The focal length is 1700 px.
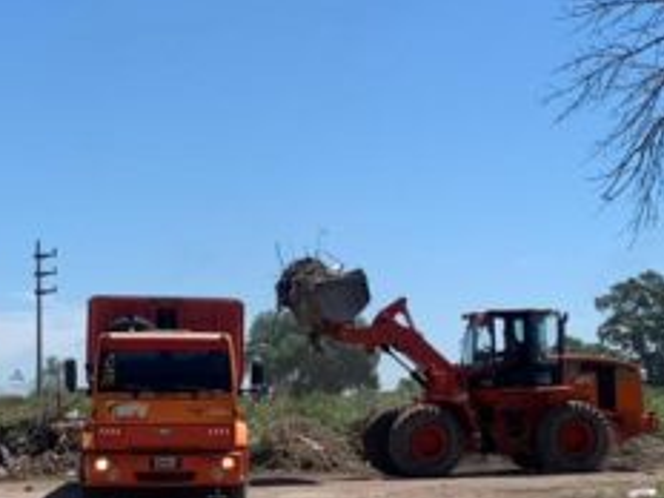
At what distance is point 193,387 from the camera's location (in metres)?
26.8

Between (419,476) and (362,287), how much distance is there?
4.16 m

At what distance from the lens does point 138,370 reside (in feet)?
88.2

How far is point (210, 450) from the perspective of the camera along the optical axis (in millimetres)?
26806

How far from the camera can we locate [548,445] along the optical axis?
34.4m

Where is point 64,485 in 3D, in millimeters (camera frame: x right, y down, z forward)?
(-5792, 5115, 36608)

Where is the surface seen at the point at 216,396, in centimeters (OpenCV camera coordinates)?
(-183, 233, 2676)

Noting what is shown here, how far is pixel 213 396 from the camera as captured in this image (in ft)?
87.8

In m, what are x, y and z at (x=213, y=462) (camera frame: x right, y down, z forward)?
(-1.88, 3.39, 26.86)

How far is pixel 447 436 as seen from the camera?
34.2 metres

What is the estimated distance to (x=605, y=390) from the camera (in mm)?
36534

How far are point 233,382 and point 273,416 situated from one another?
1622 cm

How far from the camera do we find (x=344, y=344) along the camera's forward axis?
114 feet

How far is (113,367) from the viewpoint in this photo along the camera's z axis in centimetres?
2684
